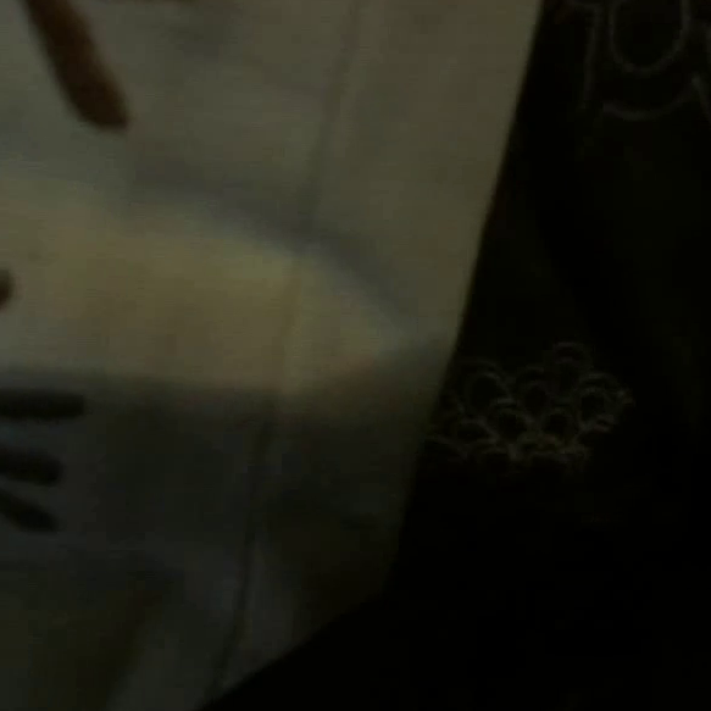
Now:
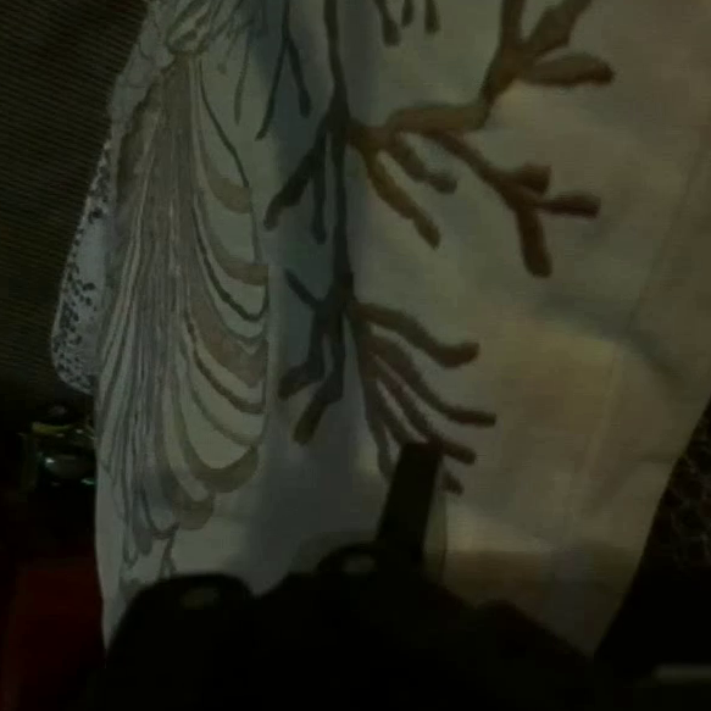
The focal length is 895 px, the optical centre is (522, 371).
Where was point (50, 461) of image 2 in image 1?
out of view
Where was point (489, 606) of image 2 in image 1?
on the gripper
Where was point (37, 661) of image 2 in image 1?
out of view
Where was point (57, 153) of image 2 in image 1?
out of view
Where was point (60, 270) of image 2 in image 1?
out of view
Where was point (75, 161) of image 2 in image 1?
out of view
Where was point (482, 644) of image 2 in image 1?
on the gripper
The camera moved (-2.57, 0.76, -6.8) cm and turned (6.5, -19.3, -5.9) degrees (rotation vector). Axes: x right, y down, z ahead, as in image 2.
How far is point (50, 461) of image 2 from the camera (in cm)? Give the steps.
In image 1: out of view, so can't triangulate
Estimated depth ≈ 70.9 cm
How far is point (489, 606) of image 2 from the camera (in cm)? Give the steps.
In image 1: it moves with the camera, so can't triangulate
Estimated depth ≈ 9.9 cm
